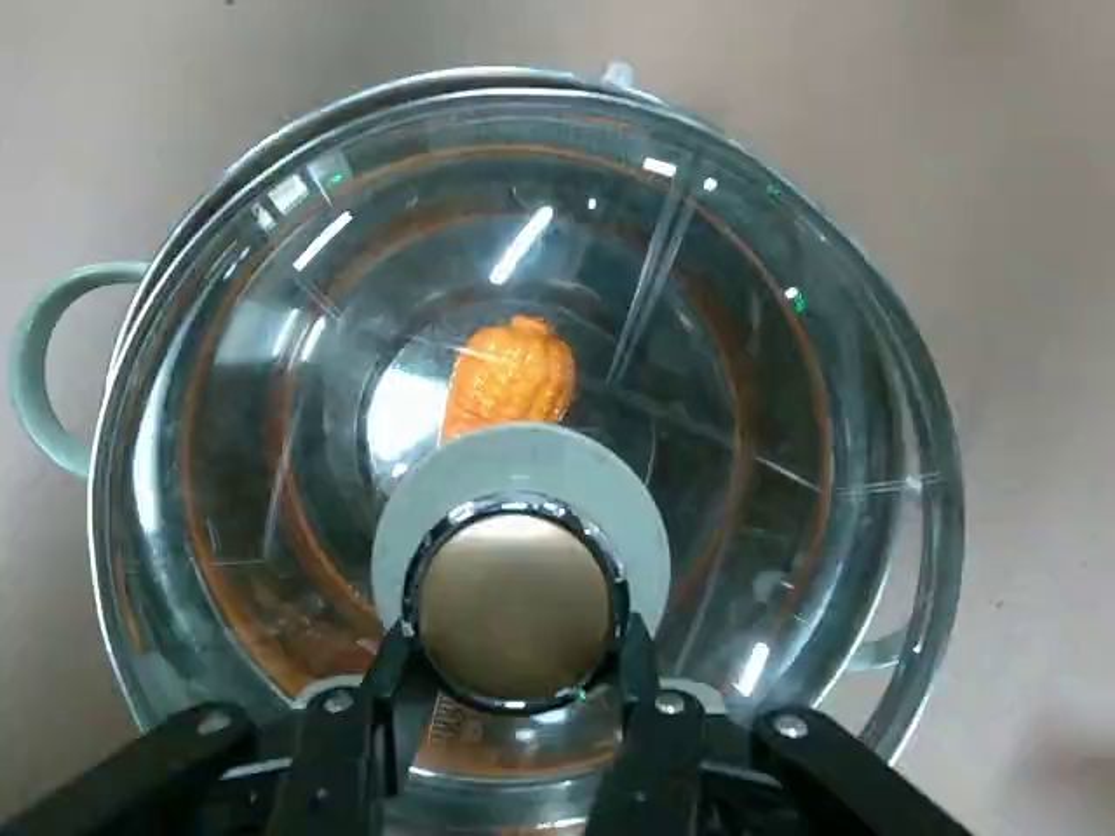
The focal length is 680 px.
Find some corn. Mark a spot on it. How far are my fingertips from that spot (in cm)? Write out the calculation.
Where the fingertips would meet: pixel (524, 647), depth ~ 15.6 cm
Corn: pixel (506, 375), depth ~ 23.9 cm
Ahead = object depth - fingertip depth = 23.9 - 15.6 = 8.3 cm
Right of the fingertips ~ -1.1 cm
Down from the fingertips ~ -6.9 cm
Total distance = sqrt(ahead**2 + right**2 + down**2) = sqrt(8.3**2 + (-1.1)**2 + (-6.9)**2) = 10.8 cm
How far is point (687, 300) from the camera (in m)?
0.220
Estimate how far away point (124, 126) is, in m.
0.304
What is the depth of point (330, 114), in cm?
17.2
